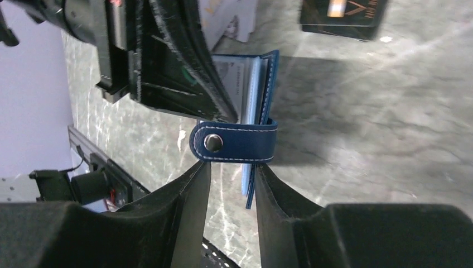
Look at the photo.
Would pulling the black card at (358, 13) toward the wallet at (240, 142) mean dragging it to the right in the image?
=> no
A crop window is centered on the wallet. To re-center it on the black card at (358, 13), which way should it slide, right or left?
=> right
